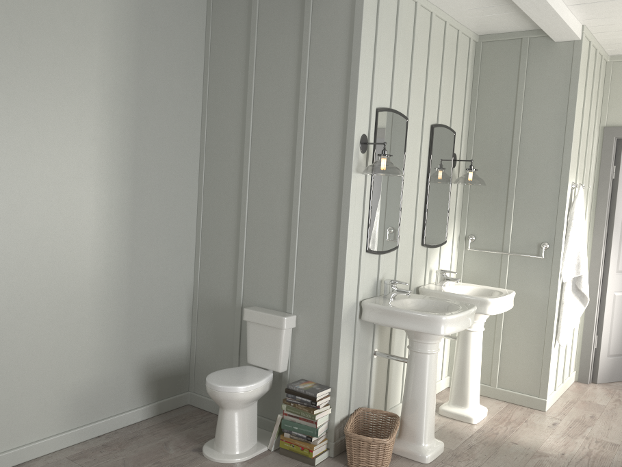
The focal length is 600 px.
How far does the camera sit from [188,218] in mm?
3983

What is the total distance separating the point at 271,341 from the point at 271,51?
5.73 ft

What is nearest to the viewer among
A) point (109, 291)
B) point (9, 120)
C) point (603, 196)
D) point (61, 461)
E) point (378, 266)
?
point (9, 120)

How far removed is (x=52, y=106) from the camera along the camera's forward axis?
3.09m

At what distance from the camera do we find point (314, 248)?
353 cm

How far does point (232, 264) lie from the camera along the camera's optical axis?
389 cm

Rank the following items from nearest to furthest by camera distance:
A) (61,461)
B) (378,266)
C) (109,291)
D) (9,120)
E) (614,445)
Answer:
(9,120) < (61,461) < (109,291) < (378,266) < (614,445)

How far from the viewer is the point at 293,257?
11.8ft

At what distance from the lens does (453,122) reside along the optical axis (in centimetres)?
449

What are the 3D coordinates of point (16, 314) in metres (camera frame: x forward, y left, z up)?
(3.03, 1.51, -0.42)

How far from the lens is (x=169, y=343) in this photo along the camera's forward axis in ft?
12.9

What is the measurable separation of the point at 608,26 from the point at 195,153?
118 inches

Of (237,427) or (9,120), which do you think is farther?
(237,427)

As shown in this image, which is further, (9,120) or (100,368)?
(100,368)

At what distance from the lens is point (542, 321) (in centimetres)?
455

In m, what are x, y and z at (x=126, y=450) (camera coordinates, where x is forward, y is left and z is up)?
(3.37, 1.04, -1.23)

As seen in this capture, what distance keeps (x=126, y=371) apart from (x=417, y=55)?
8.86ft

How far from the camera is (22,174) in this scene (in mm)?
2987

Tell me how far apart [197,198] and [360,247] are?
1.20 metres

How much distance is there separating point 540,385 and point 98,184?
3438 mm

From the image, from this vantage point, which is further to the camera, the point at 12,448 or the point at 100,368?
the point at 100,368

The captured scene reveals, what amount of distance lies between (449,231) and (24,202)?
3.01 meters

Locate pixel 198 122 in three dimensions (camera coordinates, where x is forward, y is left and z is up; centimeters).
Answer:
(398, 74, 73)
